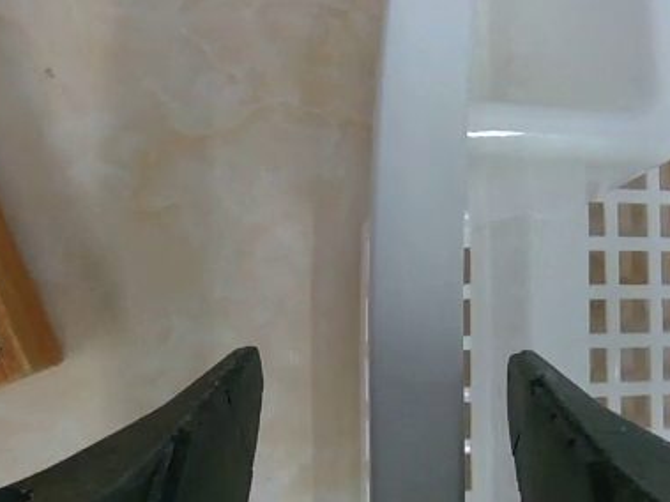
Give me the direct distance from the surface at (x=639, y=62) to the surface at (x=38, y=430). Give it in centimeters. Roughly is fine. Say it as you would aloud.
Twenty-two centimetres.

The surface at (x=639, y=62) and the surface at (x=382, y=380): which one is nearer to the camera?
The surface at (x=382, y=380).

camera to the surface at (x=292, y=246) distance pls
Give it in centimeters. Roughly is fine. Say it as you would aloud.
Twenty-six centimetres.

Tell me how much more distant the surface at (x=38, y=430) is than the surface at (x=380, y=237). Give it in centimeters. Roughly is fine. Say it as you would aloud.
Twelve centimetres.

Say whether the surface at (x=105, y=52) sits closer to the lens than the surface at (x=430, y=168) does. (yes/no)
No.

Estimate how far the surface at (x=382, y=380) lies from the surface at (x=105, y=52) in the physical scene. Give it in centimeters. Roughly is fine. Say it as you would aloud.
Nineteen centimetres.

